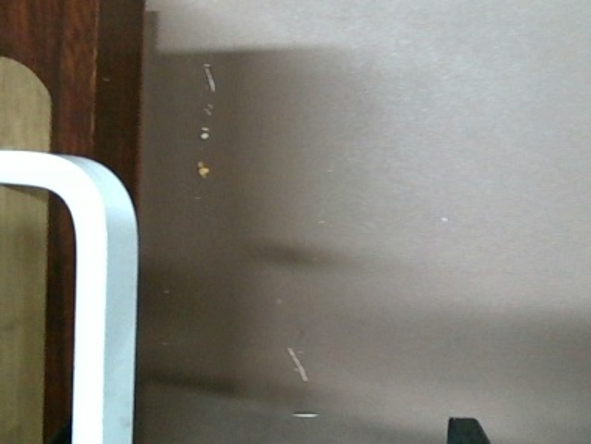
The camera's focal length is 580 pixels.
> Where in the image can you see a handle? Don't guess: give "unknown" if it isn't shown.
<102, 353>
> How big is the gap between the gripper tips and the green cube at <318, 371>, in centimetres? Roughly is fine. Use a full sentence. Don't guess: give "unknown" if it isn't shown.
unknown
